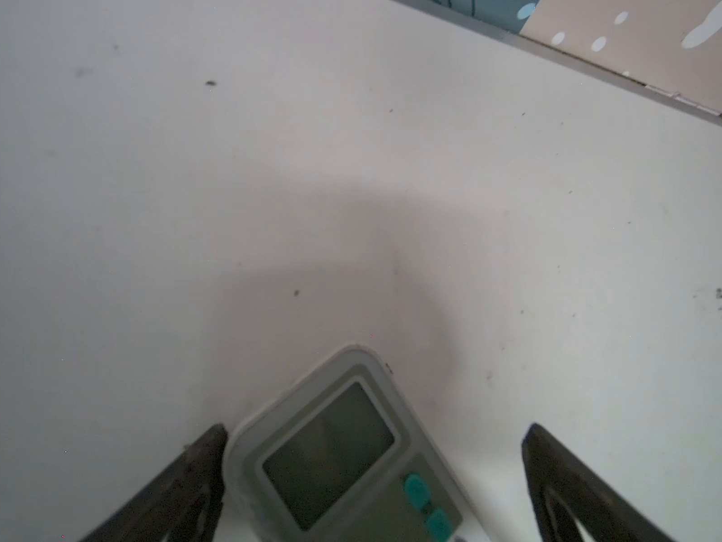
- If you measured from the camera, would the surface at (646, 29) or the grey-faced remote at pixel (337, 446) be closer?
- The grey-faced remote at pixel (337, 446).
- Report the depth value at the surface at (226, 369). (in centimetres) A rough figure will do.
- ~11 centimetres.
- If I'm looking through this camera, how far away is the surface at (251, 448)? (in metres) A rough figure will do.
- ~0.09 metres.
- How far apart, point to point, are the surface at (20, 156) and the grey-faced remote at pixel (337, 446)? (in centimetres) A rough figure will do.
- ~14 centimetres.
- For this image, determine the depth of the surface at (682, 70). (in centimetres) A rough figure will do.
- ~21 centimetres.
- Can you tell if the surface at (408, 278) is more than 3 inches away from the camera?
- Yes.
